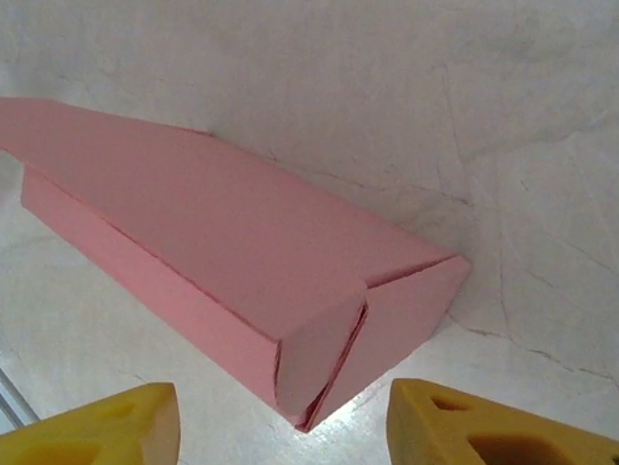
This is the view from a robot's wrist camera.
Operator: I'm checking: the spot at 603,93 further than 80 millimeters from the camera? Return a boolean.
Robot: True
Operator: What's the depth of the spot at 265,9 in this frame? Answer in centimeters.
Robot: 26.3 centimeters
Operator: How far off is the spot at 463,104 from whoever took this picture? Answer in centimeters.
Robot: 21.7 centimeters
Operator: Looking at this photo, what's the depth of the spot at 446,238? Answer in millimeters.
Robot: 222 millimeters
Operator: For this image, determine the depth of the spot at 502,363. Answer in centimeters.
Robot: 21.3 centimeters
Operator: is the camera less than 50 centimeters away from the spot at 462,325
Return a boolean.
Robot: True
